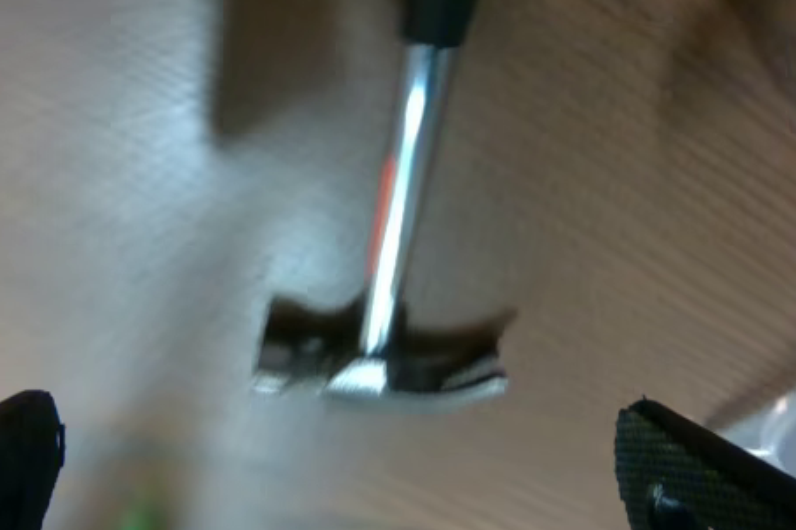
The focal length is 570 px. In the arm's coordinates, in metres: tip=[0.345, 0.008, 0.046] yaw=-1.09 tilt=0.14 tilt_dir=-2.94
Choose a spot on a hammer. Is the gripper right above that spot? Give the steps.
Hammer: at (348, 353)
Where the gripper would land: (345, 235)
Error right in the image ≈ 0.002 m
Error up in the image ≈ -0.036 m
Image right, in the arm's axes = (cos(yaw), sin(yaw)) = (cos(-1.09), sin(-1.09)) = (0.462, -0.887)
Image up, in the arm's axes = (-sin(yaw), cos(yaw)) = (0.887, 0.462)
Move = error right * image right + error up * image up = 0.002 * (0.462, -0.887) + (-0.036) * (0.887, 0.462) = (-0.031, -0.018) m
Target = tip + move = (0.345, 0.008) + (-0.031, -0.018) = (0.314, -0.010) m
Distance to move = sqrt((-0.031)^2 + (-0.018)^2) = 0.036 m
Lined up (within 0.02 m)? 0.036 >= 0.02, so no
